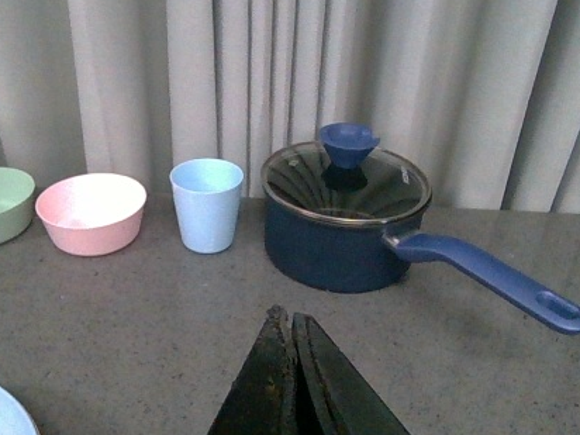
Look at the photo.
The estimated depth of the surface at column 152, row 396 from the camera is 0.42 m.
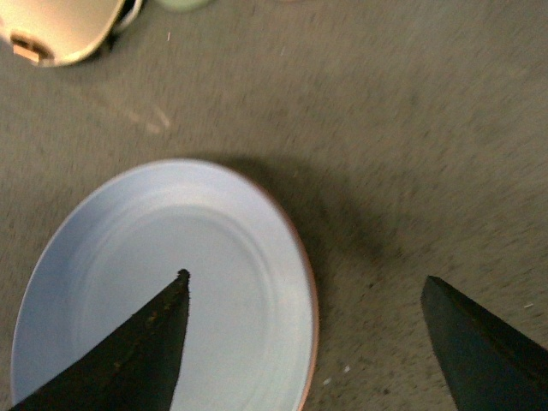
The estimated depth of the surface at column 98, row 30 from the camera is 0.37 m.
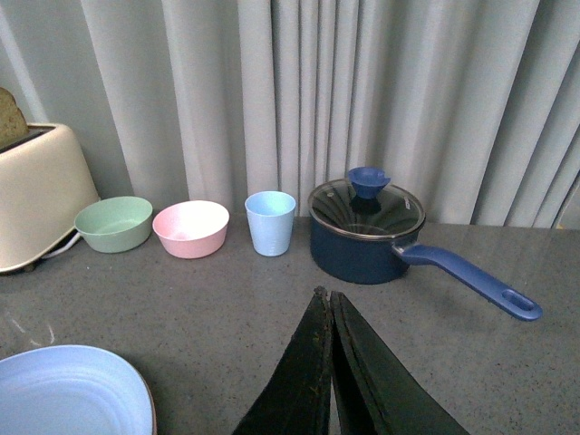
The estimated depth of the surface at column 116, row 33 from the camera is 0.52 m.
